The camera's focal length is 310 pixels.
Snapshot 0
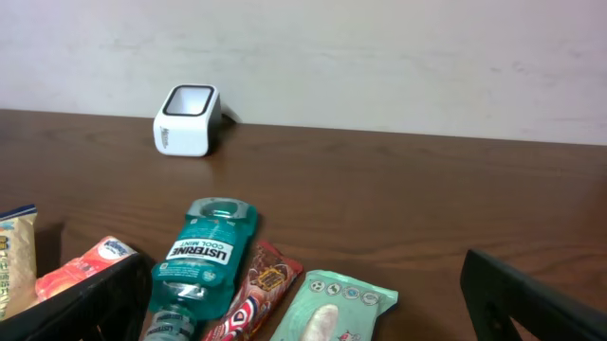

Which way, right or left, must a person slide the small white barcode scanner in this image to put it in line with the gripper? Right
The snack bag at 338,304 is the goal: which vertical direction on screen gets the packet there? Down
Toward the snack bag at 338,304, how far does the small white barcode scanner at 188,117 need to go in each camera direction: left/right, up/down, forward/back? Right: 203 millimetres, down: 182 millimetres, back: 245 millimetres
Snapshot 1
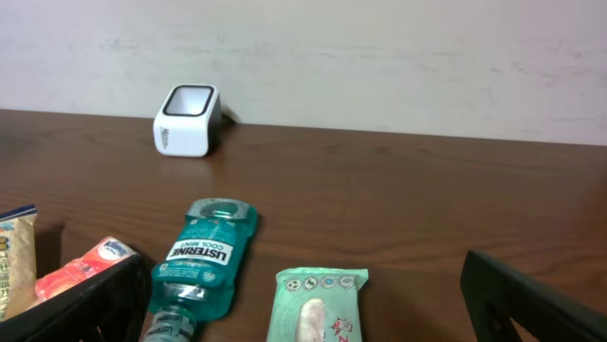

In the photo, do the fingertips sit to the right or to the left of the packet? Right
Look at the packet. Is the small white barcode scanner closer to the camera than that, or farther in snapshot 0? Farther
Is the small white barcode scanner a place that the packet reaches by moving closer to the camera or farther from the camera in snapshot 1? Farther
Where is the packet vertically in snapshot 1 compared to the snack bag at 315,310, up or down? Up
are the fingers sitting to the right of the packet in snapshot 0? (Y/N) Y
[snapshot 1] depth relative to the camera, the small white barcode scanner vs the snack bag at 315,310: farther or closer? Farther
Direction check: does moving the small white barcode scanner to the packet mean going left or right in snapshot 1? Left
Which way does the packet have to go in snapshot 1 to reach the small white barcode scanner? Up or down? Up
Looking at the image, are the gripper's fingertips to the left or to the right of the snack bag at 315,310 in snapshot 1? Left
